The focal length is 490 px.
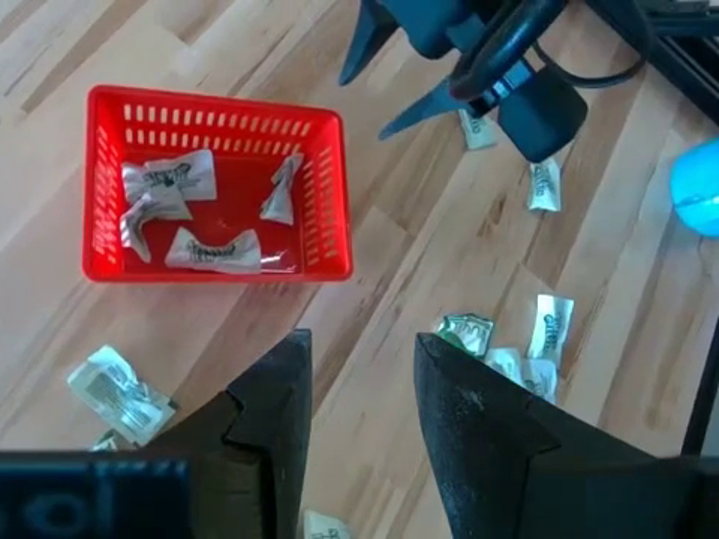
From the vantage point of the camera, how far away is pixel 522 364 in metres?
0.40

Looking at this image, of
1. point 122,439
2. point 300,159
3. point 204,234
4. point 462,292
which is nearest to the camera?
point 122,439

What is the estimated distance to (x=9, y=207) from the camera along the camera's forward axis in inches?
11.04

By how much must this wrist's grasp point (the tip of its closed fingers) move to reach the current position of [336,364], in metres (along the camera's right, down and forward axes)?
(-0.019, 0.047, 0.234)

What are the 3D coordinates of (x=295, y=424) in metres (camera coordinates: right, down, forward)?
(-0.011, 0.027, 0.083)

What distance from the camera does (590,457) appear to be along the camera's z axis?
59 millimetres

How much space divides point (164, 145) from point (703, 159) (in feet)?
1.65

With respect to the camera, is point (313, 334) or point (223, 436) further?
point (313, 334)

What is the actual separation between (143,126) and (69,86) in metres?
0.07

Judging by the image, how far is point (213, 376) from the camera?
309 mm

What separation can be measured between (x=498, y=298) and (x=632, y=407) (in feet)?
0.54

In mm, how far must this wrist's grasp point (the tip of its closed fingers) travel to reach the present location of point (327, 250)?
214

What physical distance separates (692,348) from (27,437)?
0.56m

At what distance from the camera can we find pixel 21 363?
26.8 cm

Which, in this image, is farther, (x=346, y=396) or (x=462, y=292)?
(x=462, y=292)

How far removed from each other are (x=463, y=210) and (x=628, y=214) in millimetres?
194

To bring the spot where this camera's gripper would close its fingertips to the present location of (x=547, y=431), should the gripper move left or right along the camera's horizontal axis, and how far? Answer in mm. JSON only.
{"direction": "right", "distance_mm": 23}

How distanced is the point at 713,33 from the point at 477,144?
0.30 metres

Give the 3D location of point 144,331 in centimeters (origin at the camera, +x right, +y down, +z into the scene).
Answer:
(-13.6, 3.9, 29.8)

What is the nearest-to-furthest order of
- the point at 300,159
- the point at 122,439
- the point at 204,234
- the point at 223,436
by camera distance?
the point at 223,436 < the point at 122,439 < the point at 204,234 < the point at 300,159

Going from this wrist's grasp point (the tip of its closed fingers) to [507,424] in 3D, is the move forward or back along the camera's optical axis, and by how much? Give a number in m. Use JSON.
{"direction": "back", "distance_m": 0.041}

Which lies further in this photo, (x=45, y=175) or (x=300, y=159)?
(x=300, y=159)

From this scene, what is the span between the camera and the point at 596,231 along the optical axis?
0.47m

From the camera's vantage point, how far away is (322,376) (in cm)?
33.8

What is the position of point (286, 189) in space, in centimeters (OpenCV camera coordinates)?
(-5.2, -5.7, 34.4)

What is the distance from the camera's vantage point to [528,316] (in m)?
0.42

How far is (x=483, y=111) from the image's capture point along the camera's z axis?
0.27 meters
